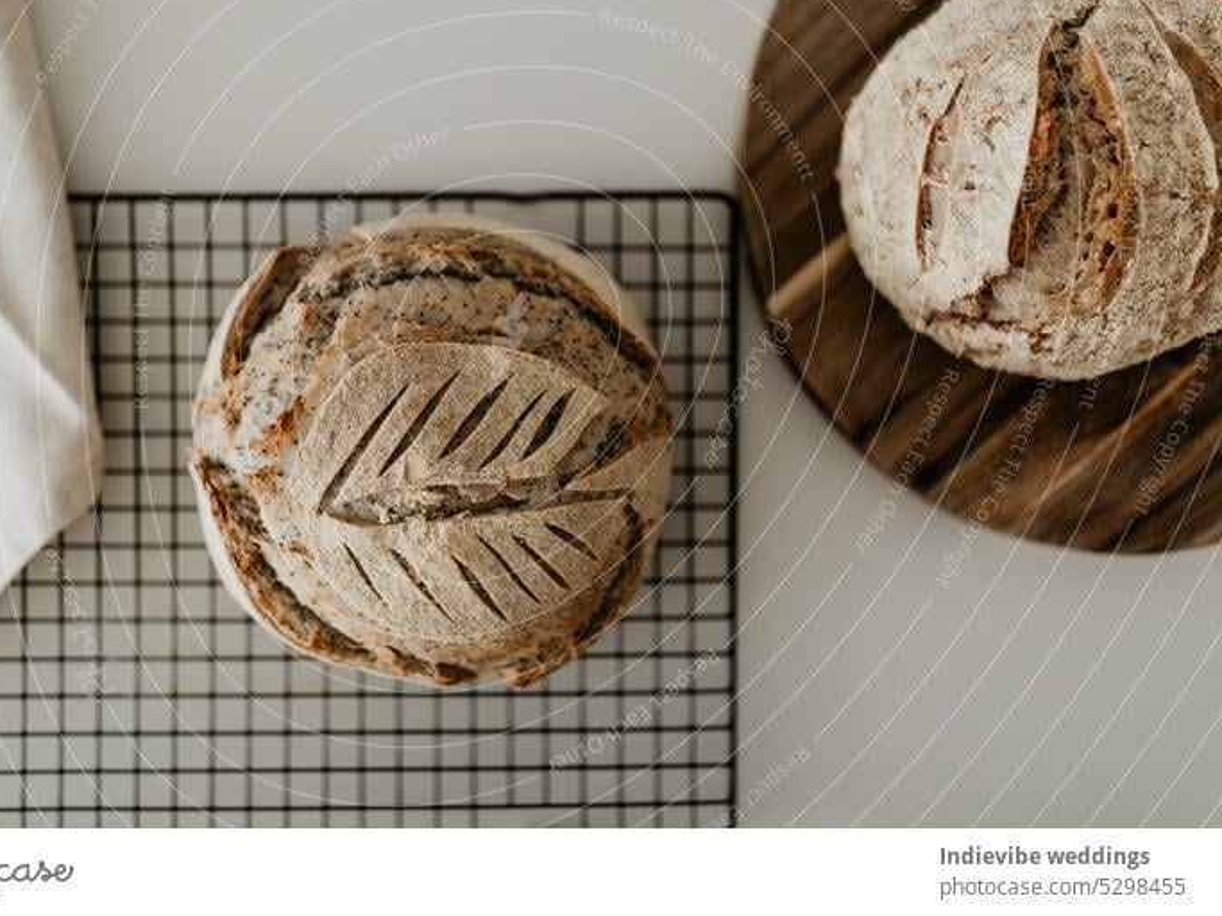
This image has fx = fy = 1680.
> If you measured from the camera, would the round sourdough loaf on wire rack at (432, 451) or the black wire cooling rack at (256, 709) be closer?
The round sourdough loaf on wire rack
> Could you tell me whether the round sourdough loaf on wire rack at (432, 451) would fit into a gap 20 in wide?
Yep
